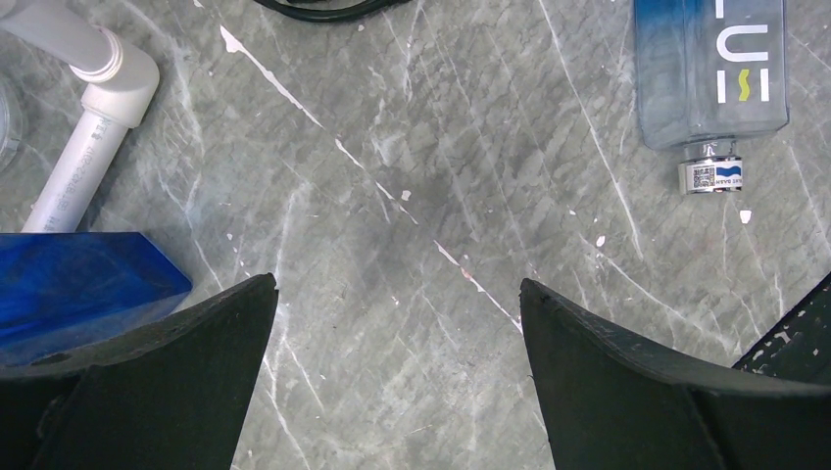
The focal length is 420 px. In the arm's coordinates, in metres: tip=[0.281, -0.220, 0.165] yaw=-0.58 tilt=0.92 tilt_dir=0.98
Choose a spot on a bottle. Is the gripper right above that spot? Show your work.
Bottle: pixel (708, 41)
Where the gripper would land: (404, 269)
Error right in the picture: about 0.172 m
Error up in the picture: about 0.135 m
Picture right, in the arm's axes = (cos(yaw), sin(yaw)) = (cos(-0.58), sin(-0.58)) = (0.836, -0.548)
Picture up, in the arm's axes = (-sin(yaw), cos(yaw)) = (0.548, 0.836)
Move = error right * picture right + error up * picture up = 0.172 * (0.836, -0.548) + 0.135 * (0.548, 0.836) = (0.218, 0.019) m
New position = tip + move = (0.281, -0.220) + (0.218, 0.019) = (0.499, -0.201) m
Distance to move = sqrt(0.218^2 + 0.019^2) = 0.219 m
Lined up (within 0.02 m)? 0.219 >= 0.02, so no
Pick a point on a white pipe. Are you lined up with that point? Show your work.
White pipe: pixel (62, 205)
Where the gripper would land: (404, 269)
Error right in the picture: about -0.224 m
Error up in the picture: about 0.040 m
Picture right, in the arm's axes = (cos(yaw), sin(yaw)) = (cos(-0.58), sin(-0.58)) = (0.836, -0.548)
Picture up, in the arm's axes = (-sin(yaw), cos(yaw)) = (0.548, 0.836)
Move = error right * picture right + error up * picture up = -0.224 * (0.836, -0.548) + 0.040 * (0.548, 0.836) = (-0.165, 0.156) m
New position = tip + move = (0.281, -0.220) + (-0.165, 0.156) = (0.116, -0.064) m
Distance to move = sqrt((-0.165)^2 + 0.156^2) = 0.227 m
Lined up (within 0.02 m)? 0.227 >= 0.02, so no
